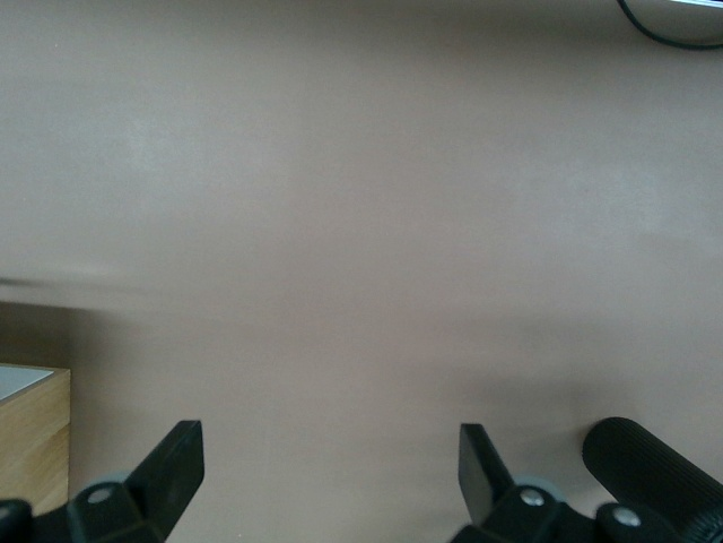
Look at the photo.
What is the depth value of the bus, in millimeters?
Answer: I don't see any bus in this image.
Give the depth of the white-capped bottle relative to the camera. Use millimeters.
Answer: I'd need a view that shows the white-capped bottle, and this one doesn't.
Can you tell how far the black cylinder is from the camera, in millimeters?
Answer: 507 mm
